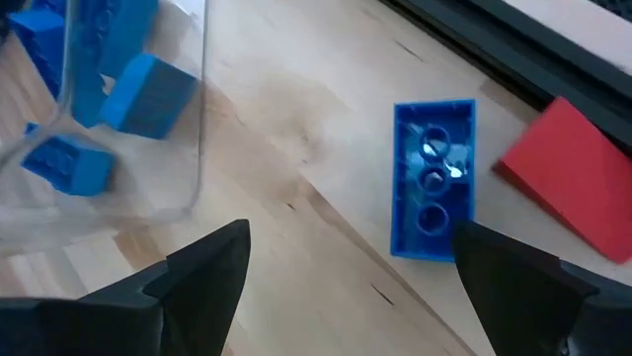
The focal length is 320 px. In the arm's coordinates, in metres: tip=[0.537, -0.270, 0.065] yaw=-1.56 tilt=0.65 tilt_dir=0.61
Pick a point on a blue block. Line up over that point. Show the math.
Blue block: pixel (435, 125)
Spot straight below the gripper: (383, 232)
Error right in the image ≈ 0.028 m
Error up in the image ≈ 0.044 m
Image right, in the arm's axes = (cos(yaw), sin(yaw)) = (cos(-1.56), sin(-1.56)) = (0.011, -1.000)
Image up, in the arm's axes = (-sin(yaw), cos(yaw)) = (1.000, 0.011)
Move = error right * image right + error up * image up = 0.028 * (0.011, -1.000) + 0.044 * (1.000, 0.011) = (0.044, -0.028) m
Goal = tip + move = (0.537, -0.270) + (0.044, -0.028) = (0.581, -0.298) m
Distance to move = sqrt(0.044^2 + (-0.028)^2) = 0.052 m
Lined up before the move (within 0.02 m)? 0.052 >= 0.02, so no
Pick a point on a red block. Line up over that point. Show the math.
Red block: pixel (565, 166)
Spot straight below the gripper: (383, 232)
Error right in the image ≈ 0.071 m
Error up in the image ≈ 0.024 m
Image right, in the arm's axes = (cos(yaw), sin(yaw)) = (cos(-1.56), sin(-1.56)) = (0.011, -1.000)
Image up, in the arm's axes = (-sin(yaw), cos(yaw)) = (1.000, 0.011)
Move = error right * image right + error up * image up = 0.071 * (0.011, -1.000) + 0.024 * (1.000, 0.011) = (0.025, -0.071) m
Goal = tip + move = (0.537, -0.270) + (0.025, -0.071) = (0.562, -0.341) m
Distance to move = sqrt(0.025^2 + (-0.071)^2) = 0.075 m
Lined up before the move (within 0.02 m)? 0.075 >= 0.02, so no
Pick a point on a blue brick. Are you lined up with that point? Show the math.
Blue brick: pixel (69, 161)
Spot straight below the gripper: (383, 232)
Error right in the image ≈ -0.201 m
Error up in the image ≈ 0.045 m
Image right, in the arm's axes = (cos(yaw), sin(yaw)) = (cos(-1.56), sin(-1.56)) = (0.011, -1.000)
Image up, in the arm's axes = (-sin(yaw), cos(yaw)) = (1.000, 0.011)
Move = error right * image right + error up * image up = -0.201 * (0.011, -1.000) + 0.045 * (1.000, 0.011) = (0.043, 0.201) m
Goal = tip + move = (0.537, -0.270) + (0.043, 0.201) = (0.580, -0.069) m
Distance to move = sqrt(0.043^2 + 0.201^2) = 0.206 m
Lined up (within 0.02 m)? 0.206 >= 0.02, so no
